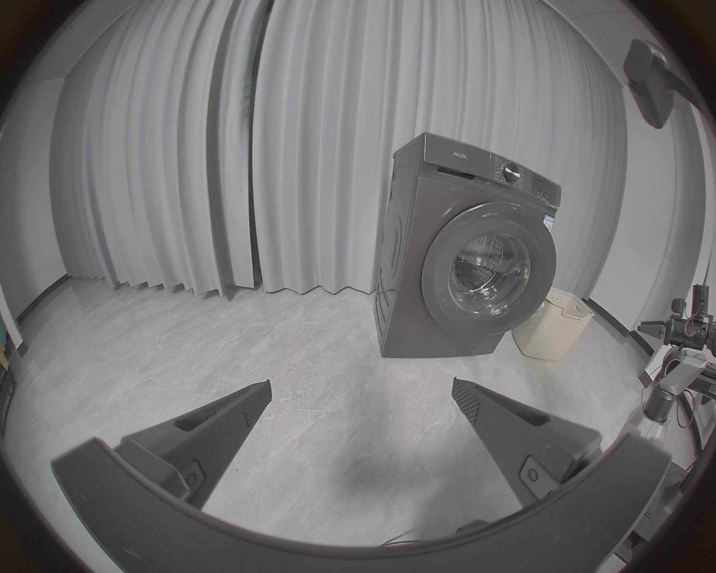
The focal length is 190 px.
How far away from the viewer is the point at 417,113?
29.62 inches

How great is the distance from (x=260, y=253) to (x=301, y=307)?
0.395 meters

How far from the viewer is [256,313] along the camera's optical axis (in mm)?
1003

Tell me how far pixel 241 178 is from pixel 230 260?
483 millimetres

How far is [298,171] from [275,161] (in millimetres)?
153

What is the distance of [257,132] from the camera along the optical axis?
0.725m

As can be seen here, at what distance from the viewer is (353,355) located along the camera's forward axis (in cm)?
83.0

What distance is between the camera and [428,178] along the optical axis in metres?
0.467

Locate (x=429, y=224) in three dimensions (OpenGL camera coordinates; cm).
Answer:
(21.2, 17.9, -53.3)

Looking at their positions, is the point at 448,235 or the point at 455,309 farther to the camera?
the point at 455,309

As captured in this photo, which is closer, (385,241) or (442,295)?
(442,295)

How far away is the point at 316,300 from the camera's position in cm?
117.0

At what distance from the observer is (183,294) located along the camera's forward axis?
106.8 centimetres

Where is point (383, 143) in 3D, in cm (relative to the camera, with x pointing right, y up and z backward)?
(13.4, 70.7, -82.3)

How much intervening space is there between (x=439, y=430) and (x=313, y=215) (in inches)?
45.15

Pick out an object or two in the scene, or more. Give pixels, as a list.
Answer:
- machine (461,254)

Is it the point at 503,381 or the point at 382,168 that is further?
the point at 382,168

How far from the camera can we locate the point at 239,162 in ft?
2.572
